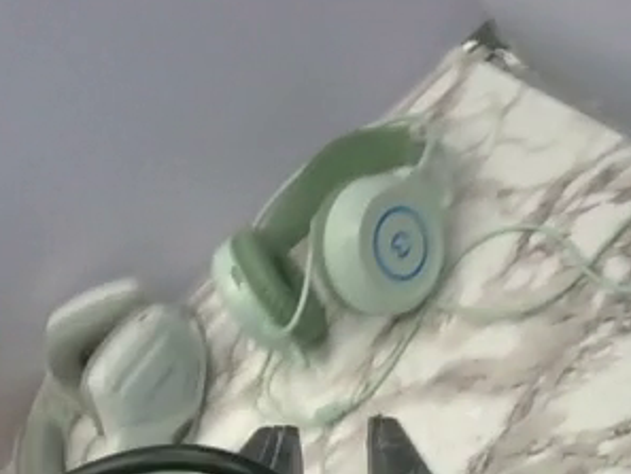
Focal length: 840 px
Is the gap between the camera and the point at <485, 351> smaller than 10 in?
nope
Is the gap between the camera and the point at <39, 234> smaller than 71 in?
yep
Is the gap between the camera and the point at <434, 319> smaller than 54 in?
yep
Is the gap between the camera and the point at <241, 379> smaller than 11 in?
nope
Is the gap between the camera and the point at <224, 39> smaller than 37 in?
yep
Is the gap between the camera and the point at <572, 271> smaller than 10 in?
nope
